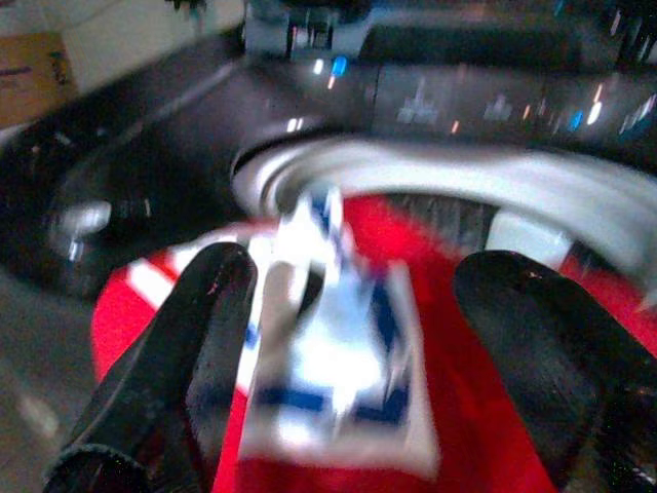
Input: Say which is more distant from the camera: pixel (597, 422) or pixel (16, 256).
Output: Pixel (16, 256) is further.
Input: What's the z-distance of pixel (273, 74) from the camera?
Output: Estimated at 19.6 inches.
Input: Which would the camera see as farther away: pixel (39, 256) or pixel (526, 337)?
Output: Pixel (39, 256) is further away.
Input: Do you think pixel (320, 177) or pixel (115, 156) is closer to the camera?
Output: Pixel (115, 156), I think.
